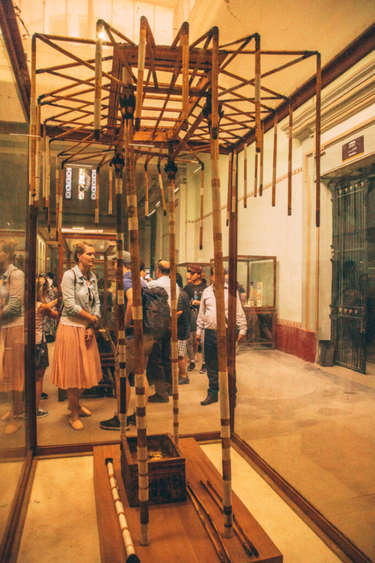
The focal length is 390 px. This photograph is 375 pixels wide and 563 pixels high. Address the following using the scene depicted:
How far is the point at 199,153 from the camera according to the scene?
96.0 inches

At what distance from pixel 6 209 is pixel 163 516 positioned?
130cm

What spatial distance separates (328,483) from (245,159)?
1551mm

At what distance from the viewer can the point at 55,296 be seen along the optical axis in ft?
8.06

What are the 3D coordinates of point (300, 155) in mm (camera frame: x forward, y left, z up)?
(2512, -721, 806)

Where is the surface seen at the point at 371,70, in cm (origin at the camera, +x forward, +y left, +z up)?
(156, -73, 83)

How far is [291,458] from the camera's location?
210 cm

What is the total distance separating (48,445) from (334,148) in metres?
2.32

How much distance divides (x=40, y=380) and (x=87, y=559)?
1.19 metres

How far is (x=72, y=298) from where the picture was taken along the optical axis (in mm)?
2506

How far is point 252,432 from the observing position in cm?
250

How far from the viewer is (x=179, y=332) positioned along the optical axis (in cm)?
288

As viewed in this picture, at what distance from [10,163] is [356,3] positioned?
1.51 meters

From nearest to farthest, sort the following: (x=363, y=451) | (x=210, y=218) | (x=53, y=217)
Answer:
(x=363, y=451), (x=53, y=217), (x=210, y=218)

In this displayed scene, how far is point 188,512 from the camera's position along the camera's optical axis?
4.83ft

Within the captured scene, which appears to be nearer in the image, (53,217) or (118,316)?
(118,316)

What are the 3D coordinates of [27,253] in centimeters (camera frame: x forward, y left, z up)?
(217, 89, 15)

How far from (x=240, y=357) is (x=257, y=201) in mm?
1079

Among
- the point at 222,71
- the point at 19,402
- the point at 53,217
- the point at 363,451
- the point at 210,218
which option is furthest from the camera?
the point at 210,218

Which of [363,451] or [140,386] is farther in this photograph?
[363,451]

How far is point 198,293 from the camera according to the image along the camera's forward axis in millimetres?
2988

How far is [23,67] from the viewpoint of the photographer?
6.25 feet

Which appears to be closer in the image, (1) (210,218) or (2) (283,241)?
(2) (283,241)
